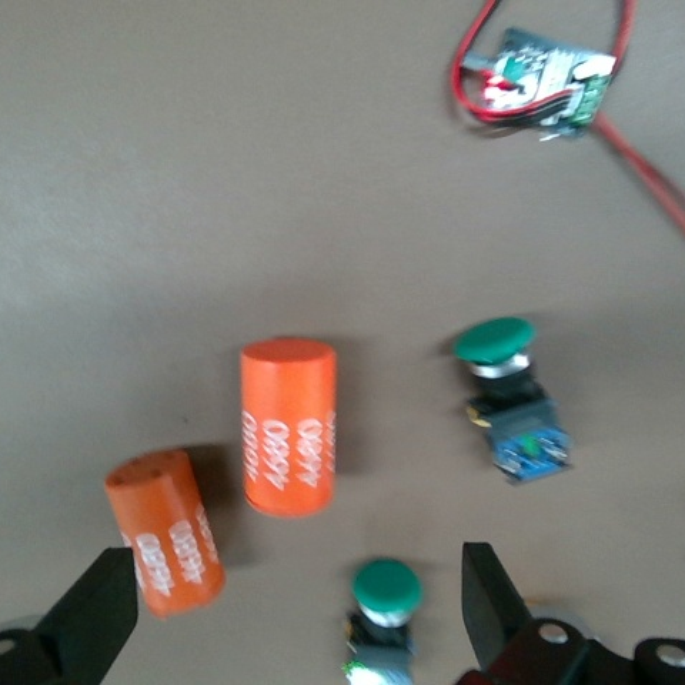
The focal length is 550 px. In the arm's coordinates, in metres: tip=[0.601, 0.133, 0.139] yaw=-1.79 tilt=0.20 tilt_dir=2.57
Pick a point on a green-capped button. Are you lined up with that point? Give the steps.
Green-capped button: at (490, 343)
Going straight down, the gripper lands at: (331, 413)
Gap right in the picture ≈ 0.076 m
Gap up in the picture ≈ 0.034 m
Picture right, in the arm's axes = (cos(yaw), sin(yaw)) = (cos(-1.79), sin(-1.79)) = (-0.217, -0.976)
Picture up, in the arm's axes = (-sin(yaw), cos(yaw)) = (0.976, -0.217)
Move = gap right × picture right + gap up × picture up = 0.076 × (-0.217, -0.976) + 0.034 × (0.976, -0.217) = (0.017, -0.082) m
Target = tip + move = (0.601, 0.133) + (0.017, -0.082) = (0.618, 0.051) m
Distance to move = √(0.017² + (-0.082)²) = 0.084 m
Lined up (within 0.02 m)? 0.084 ≥ 0.02, so no
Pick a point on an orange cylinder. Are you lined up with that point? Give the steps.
Orange cylinder: at (286, 371)
Going straight down, the gripper lands at: (331, 413)
Gap right in the picture ≈ -0.020 m
Gap up in the picture ≈ 0.025 m
Picture right, in the arm's axes = (cos(yaw), sin(yaw)) = (cos(-1.79), sin(-1.79)) = (-0.217, -0.976)
Picture up, in the arm's axes = (-sin(yaw), cos(yaw)) = (0.976, -0.217)
Move = gap right × picture right + gap up × picture up = -0.020 × (-0.217, -0.976) + 0.025 × (0.976, -0.217) = (0.029, 0.014) m
Target = tip + move = (0.601, 0.133) + (0.029, 0.014) = (0.630, 0.147) m
Distance to move = √(0.029² + 0.014²) = 0.032 m
Lined up (within 0.02 m)? 0.032 ≥ 0.02, so no
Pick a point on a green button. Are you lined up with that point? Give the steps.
Green button: at (387, 585)
Going straight down, the gripper lands at: (331, 413)
Gap right in the picture ≈ 0.028 m
Gap up in the picture ≈ -0.107 m
Picture right, in the arm's axes = (cos(yaw), sin(yaw)) = (cos(-1.79), sin(-1.79)) = (-0.217, -0.976)
Picture up, in the arm's axes = (-sin(yaw), cos(yaw)) = (0.976, -0.217)
Move = gap right × picture right + gap up × picture up = 0.028 × (-0.217, -0.976) + (-0.107) × (0.976, -0.217) = (-0.111, -0.004) m
Target = tip + move = (0.601, 0.133) + (-0.111, -0.004) = (0.490, 0.129) m
Distance to move = √((-0.111)² + (-0.004)²) = 0.111 m
Lined up (within 0.02 m)? 0.111 ≥ 0.02, so no
